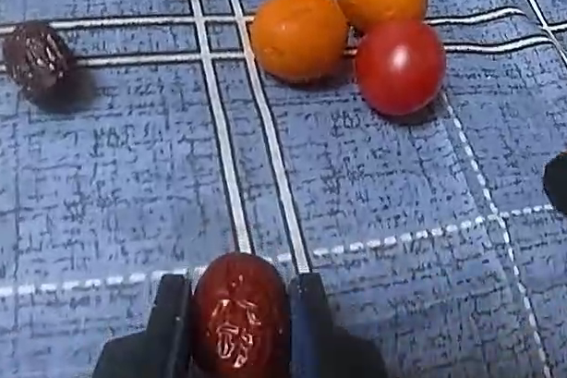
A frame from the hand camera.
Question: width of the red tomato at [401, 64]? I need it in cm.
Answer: 2.9 centimetres

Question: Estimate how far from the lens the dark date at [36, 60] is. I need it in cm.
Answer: 14.7 centimetres

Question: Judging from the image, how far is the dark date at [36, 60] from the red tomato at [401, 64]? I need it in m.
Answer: 0.105 metres

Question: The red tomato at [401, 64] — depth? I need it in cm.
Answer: 16.3 centimetres

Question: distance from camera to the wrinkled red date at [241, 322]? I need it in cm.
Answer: 11.1 centimetres

